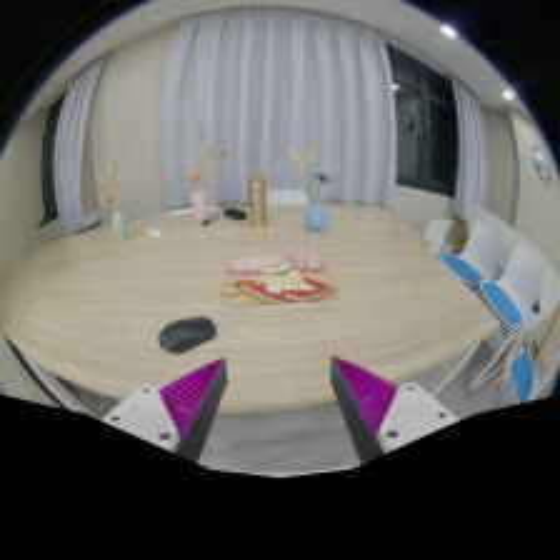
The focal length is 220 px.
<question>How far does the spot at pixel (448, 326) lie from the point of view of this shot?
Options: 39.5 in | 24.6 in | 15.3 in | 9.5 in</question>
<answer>15.3 in</answer>
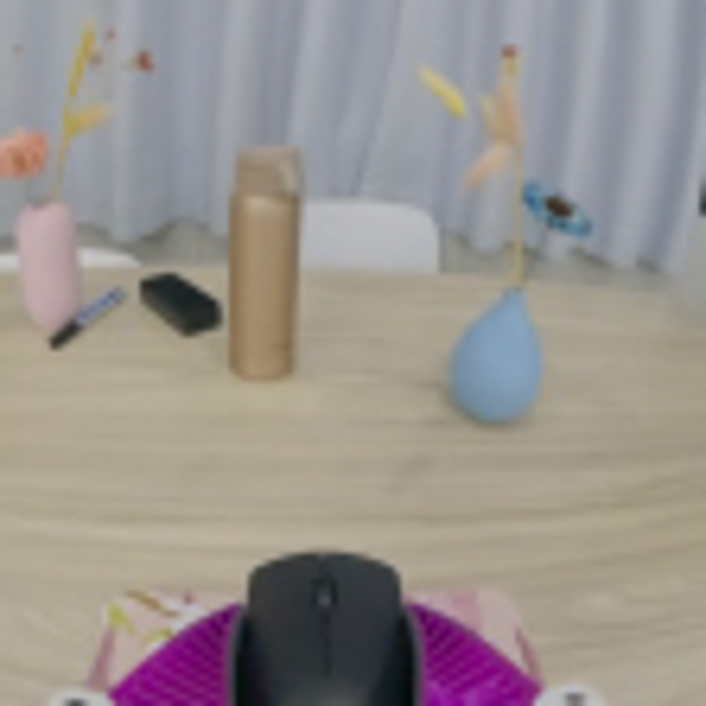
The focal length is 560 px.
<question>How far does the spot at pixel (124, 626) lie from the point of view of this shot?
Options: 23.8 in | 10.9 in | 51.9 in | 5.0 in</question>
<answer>10.9 in</answer>
